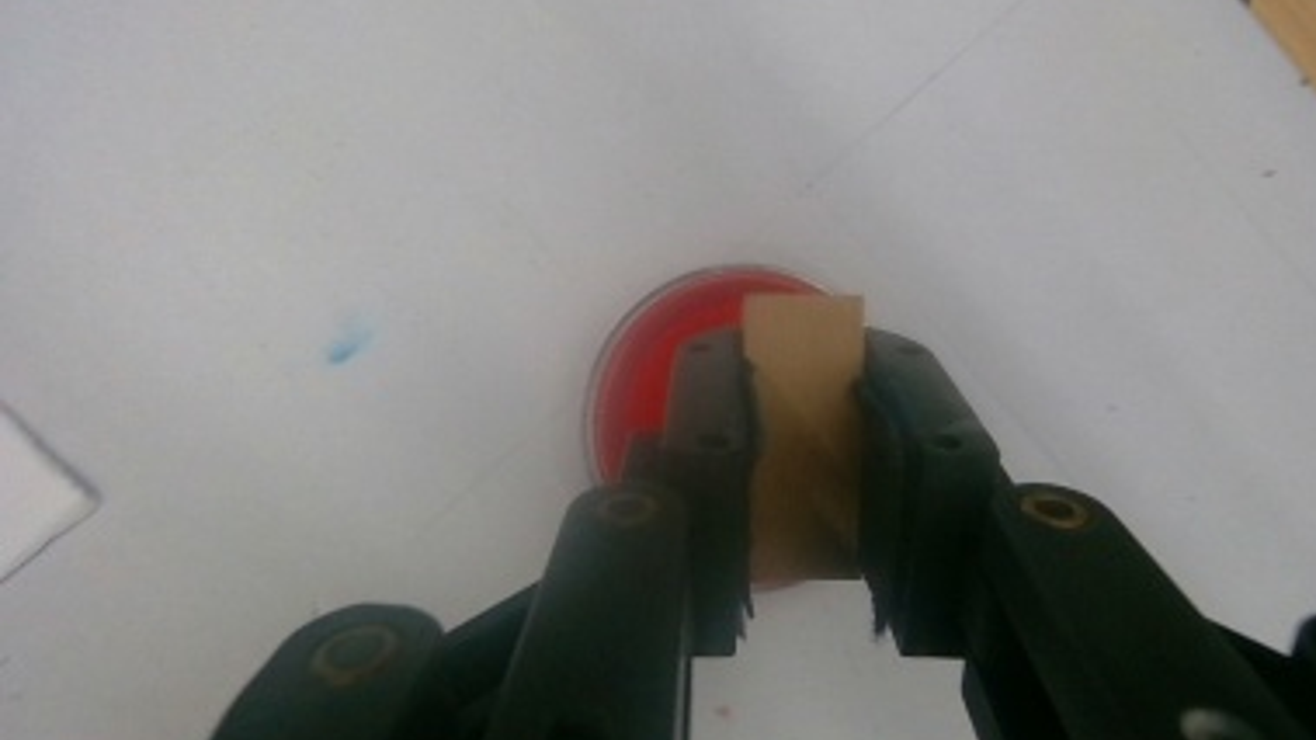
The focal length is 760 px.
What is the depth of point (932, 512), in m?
0.08
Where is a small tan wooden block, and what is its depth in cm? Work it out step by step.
Position in the image: (800, 328)
Endpoints: (803, 297), (803, 578)
Size in pixels = 578 - 297 = 281 px
Actual size: about 3.5 cm
Depth = focal length * actual size / size in pixels = 760 * 3.5 / 281 = 9.5 cm
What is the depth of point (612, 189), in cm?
19.9
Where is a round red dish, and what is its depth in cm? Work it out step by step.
Position in the image: (692, 307)
Endpoints: (585, 430), (761, 268)
Size in pixels = sqrt((761 - 585)^2 + (430 - 268)^2) = 239 px
Actual size: about 5.9 cm
Depth = focal length * actual size / size in pixels = 760 * 5.9 / 239 = 18.8 cm
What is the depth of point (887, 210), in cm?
21.3
